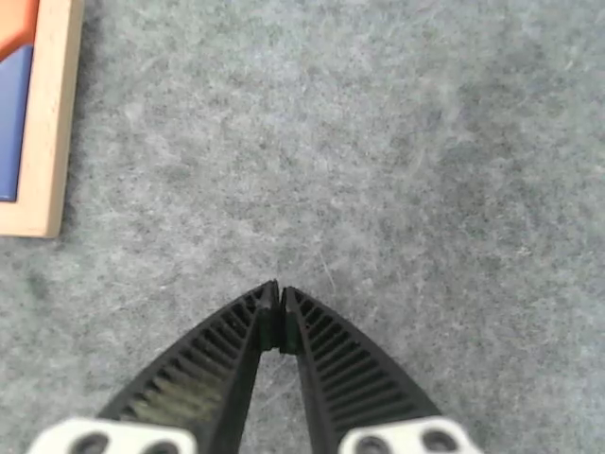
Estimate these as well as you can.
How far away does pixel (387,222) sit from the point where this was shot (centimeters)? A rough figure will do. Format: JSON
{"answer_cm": 14}
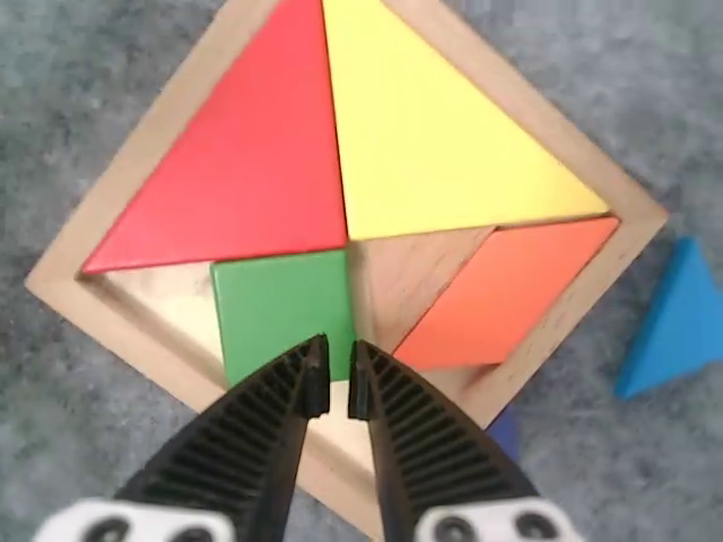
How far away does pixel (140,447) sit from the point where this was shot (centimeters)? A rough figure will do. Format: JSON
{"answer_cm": 15}
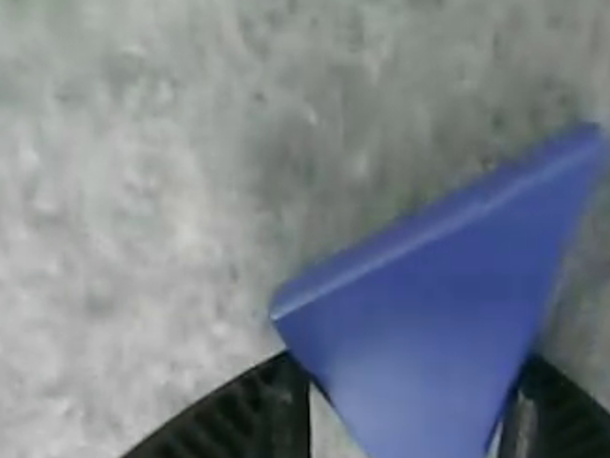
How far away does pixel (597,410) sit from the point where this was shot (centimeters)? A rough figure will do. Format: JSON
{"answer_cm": 11}
